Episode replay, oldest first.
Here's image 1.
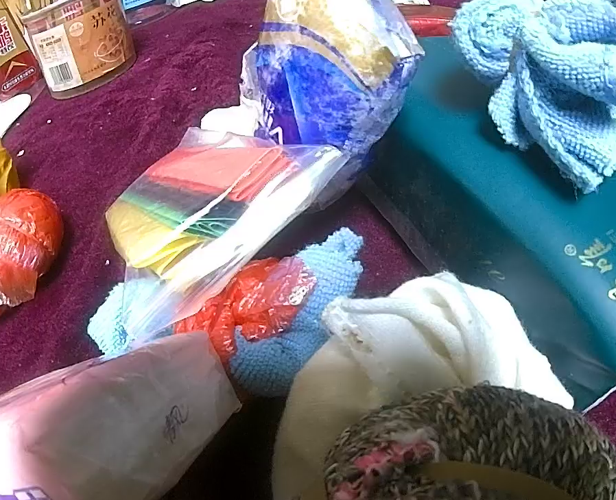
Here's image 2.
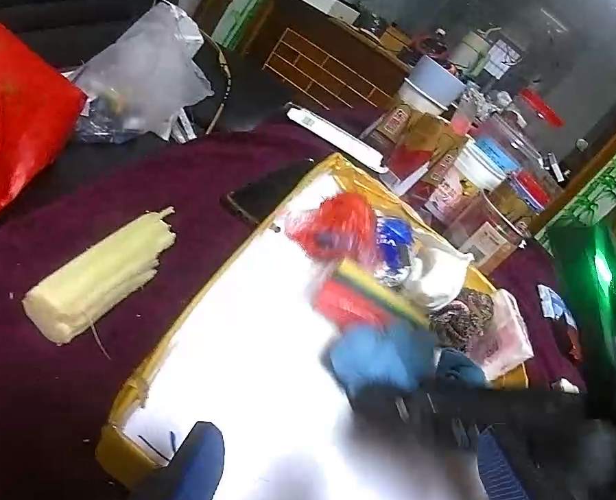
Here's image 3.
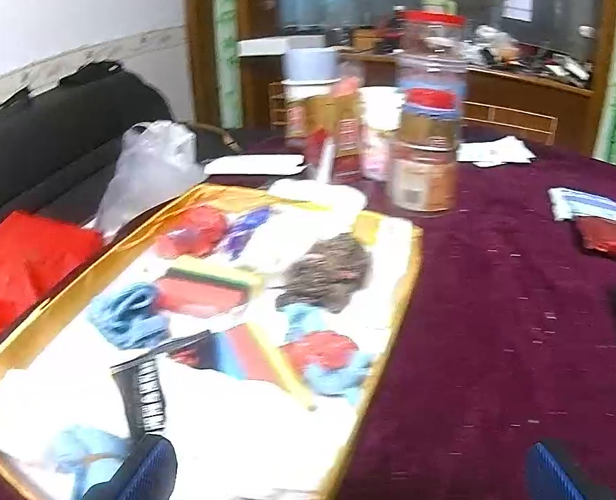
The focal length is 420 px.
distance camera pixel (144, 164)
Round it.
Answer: Approximately 0.96 m.
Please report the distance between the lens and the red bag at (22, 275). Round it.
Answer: About 0.68 m from the camera.
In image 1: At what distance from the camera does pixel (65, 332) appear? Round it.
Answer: Maybe 0.14 m.
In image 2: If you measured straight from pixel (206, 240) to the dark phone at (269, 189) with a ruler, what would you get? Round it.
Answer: approx 0.10 m
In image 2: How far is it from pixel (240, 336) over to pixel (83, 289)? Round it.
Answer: Estimated: 0.09 m.
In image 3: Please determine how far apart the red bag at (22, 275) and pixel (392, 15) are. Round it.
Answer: ~1.36 m
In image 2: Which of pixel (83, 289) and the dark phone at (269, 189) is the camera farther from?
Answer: The dark phone at (269, 189) is deeper.
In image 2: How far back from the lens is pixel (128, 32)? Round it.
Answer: Looks like 0.77 m.
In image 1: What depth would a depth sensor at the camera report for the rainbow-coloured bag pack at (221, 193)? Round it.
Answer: Roughly 0.10 m from the viewpoint.
